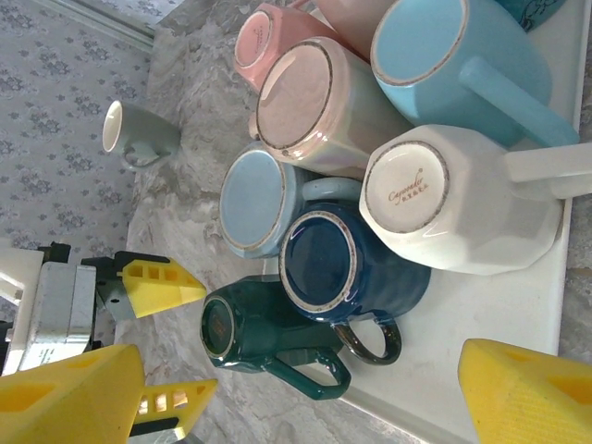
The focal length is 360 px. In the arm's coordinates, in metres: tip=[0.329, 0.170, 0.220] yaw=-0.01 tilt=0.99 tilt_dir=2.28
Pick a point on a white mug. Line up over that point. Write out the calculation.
White mug: at (459, 203)
Where the gripper would land: (520, 326)
Error right in the picture ~ 0.012 m (as if seen from straight overhead; perspective puts the point's pixel left of the landing spot)
Error up in the picture ~ 0.056 m
Picture right, in the arm's axes = (cos(yaw), sin(yaw)) = (cos(-0.01), sin(-0.01)) = (1.000, -0.010)
Picture up, in the arm's axes = (-sin(yaw), cos(yaw)) = (0.010, 1.000)
Move = error right * picture right + error up * picture up = 0.012 * (1.000, -0.010) + 0.056 * (0.010, 1.000) = (0.013, 0.056) m
New position = tip + move = (0.329, 0.170) + (0.013, 0.056) = (0.342, 0.226) m
Length of the move = sqrt(0.013**2 + 0.056**2) = 0.057 m
Already lined up (within 0.02 m)? 0.057 >= 0.02, so no
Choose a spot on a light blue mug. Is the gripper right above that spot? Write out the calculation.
Light blue mug: at (265, 191)
Where the gripper would land: (520, 326)
Error right in the picture ~ -0.149 m
Error up in the picture ~ 0.109 m
Picture right, in the arm's axes = (cos(yaw), sin(yaw)) = (cos(-0.01), sin(-0.01)) = (1.000, -0.010)
Picture up, in the arm's axes = (-sin(yaw), cos(yaw)) = (0.010, 1.000)
Move = error right * picture right + error up * picture up = -0.149 * (1.000, -0.010) + 0.109 * (0.010, 1.000) = (-0.148, 0.110) m
New position = tip + move = (0.329, 0.170) + (-0.148, 0.110) = (0.181, 0.280) m
Length of the move = sqrt((-0.148)**2 + 0.110**2) = 0.184 m
Lined up (within 0.02 m)? 0.184 >= 0.02, so no
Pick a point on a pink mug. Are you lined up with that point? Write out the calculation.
Pink mug: at (274, 28)
Where the gripper would land: (520, 326)
Error right in the picture ~ -0.102 m
Error up in the picture ~ 0.220 m
Picture right, in the arm's axes = (cos(yaw), sin(yaw)) = (cos(-0.01), sin(-0.01)) = (1.000, -0.010)
Picture up, in the arm's axes = (-sin(yaw), cos(yaw)) = (0.010, 1.000)
Move = error right * picture right + error up * picture up = -0.102 * (1.000, -0.010) + 0.220 * (0.010, 1.000) = (-0.100, 0.221) m
New position = tip + move = (0.329, 0.170) + (-0.100, 0.221) = (0.229, 0.391) m
Length of the move = sqrt((-0.100)**2 + 0.221**2) = 0.243 m
Lined up (within 0.02 m)? 0.243 >= 0.02, so no
